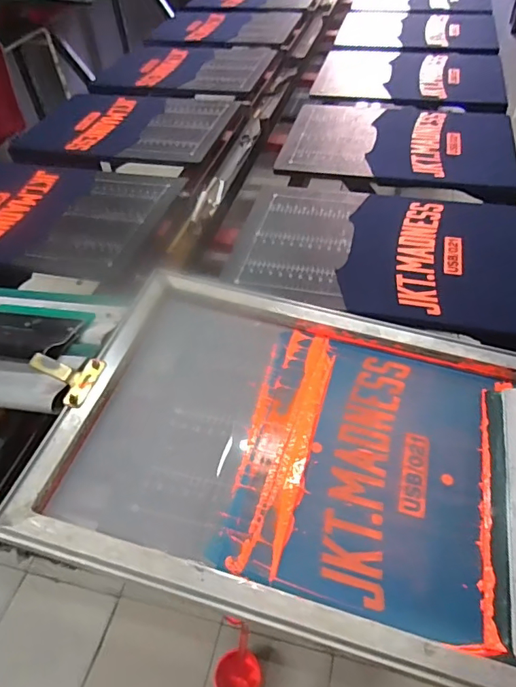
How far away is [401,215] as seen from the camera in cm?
101.6

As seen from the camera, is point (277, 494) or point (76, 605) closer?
point (277, 494)

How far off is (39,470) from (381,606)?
434 millimetres

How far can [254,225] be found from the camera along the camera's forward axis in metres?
1.030

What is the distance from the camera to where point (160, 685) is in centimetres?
118.1

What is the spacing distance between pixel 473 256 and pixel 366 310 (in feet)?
0.827

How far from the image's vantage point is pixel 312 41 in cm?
163.6

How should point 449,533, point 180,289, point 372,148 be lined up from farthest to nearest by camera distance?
1. point 372,148
2. point 180,289
3. point 449,533

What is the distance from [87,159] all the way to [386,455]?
1.104m

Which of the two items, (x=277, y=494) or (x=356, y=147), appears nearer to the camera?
(x=277, y=494)

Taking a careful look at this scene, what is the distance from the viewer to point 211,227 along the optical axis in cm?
102.5

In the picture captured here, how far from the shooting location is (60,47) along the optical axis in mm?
2382

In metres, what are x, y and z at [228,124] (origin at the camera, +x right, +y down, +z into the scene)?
(-0.081, -0.607, 1.322)

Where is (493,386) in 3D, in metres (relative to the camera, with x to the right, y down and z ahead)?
(0.351, 0.064, 0.702)

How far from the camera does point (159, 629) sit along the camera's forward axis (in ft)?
4.049

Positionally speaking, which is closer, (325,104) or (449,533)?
(449,533)

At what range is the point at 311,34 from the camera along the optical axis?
1675 millimetres

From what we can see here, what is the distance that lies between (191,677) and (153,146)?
1366mm

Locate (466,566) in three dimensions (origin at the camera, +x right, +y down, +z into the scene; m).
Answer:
(0.243, 0.261, 0.552)

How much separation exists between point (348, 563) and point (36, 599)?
1121 mm

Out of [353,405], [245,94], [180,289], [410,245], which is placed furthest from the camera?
[245,94]

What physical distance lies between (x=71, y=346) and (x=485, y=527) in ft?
2.079

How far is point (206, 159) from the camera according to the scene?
1.226 meters
